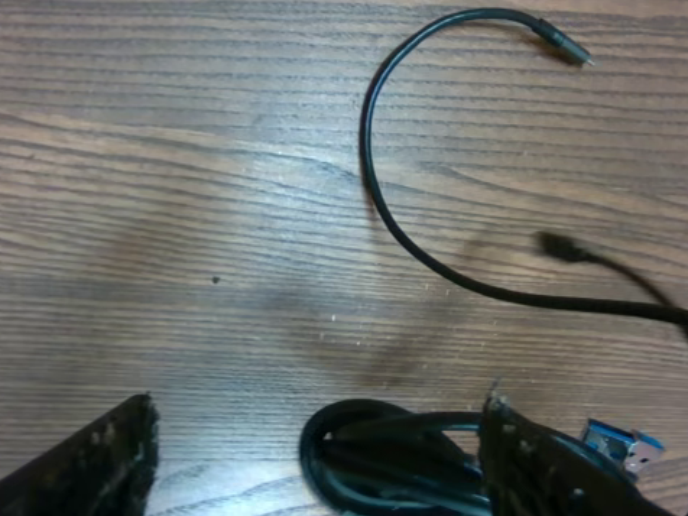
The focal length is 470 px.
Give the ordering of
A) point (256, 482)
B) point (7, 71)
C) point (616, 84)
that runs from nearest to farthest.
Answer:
point (7, 71)
point (256, 482)
point (616, 84)

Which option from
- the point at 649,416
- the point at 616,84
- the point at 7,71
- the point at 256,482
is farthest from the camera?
the point at 649,416

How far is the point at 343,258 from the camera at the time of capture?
0.795ft

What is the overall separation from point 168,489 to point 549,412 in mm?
220

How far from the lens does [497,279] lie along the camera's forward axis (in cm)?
26.6

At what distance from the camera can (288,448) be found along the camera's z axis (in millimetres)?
246

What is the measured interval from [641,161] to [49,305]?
1.078ft

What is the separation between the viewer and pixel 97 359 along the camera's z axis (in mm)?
217

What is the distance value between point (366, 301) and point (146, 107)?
14.2cm

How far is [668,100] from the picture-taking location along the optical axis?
28.2cm

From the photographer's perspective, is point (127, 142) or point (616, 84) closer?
point (127, 142)

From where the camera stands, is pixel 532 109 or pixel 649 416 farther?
pixel 649 416

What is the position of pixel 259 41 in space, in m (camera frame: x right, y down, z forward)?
(-0.040, -0.103, 0.220)

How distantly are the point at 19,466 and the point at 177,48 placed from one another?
209 millimetres

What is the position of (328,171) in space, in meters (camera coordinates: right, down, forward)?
(-0.008, -0.043, 0.235)

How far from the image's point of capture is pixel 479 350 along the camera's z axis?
26.9 centimetres

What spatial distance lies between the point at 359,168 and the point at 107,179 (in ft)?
0.392

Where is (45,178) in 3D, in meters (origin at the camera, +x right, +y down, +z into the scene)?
(-0.133, -0.035, 0.203)

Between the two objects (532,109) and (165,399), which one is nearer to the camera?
(165,399)

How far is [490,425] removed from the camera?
3.70 inches

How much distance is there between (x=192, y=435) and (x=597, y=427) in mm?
242

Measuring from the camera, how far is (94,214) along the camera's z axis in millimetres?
210

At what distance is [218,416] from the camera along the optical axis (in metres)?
0.235
